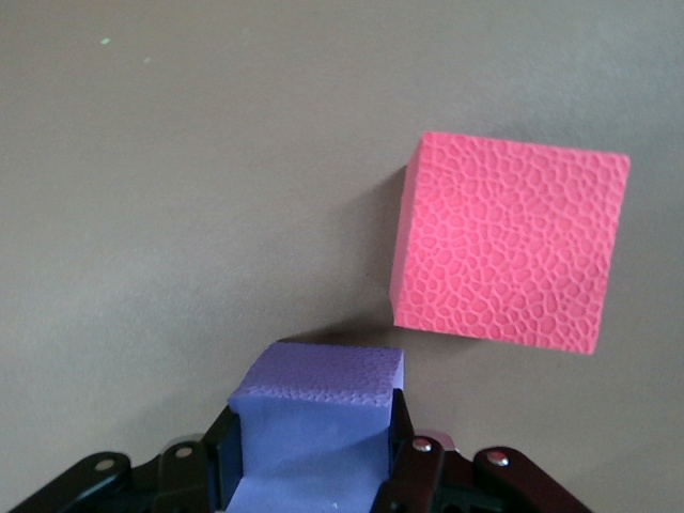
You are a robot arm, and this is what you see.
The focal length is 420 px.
Looking at the surface at x=50, y=449 and the surface at x=346, y=403, the one further back is the surface at x=50, y=449.
Measured from the camera, the surface at x=468, y=72 is 0.179 m away.
The z-distance from the camera to the surface at x=387, y=112 is 0.183 m.
The surface at x=124, y=304 has a depth from the camera of 0.201 m.
A straight line from the surface at x=450, y=120 to the surface at x=50, y=449 would be 0.255 m long.
The actual distance between the surface at x=387, y=112 and the surface at x=346, y=403 is close to 0.124 m.
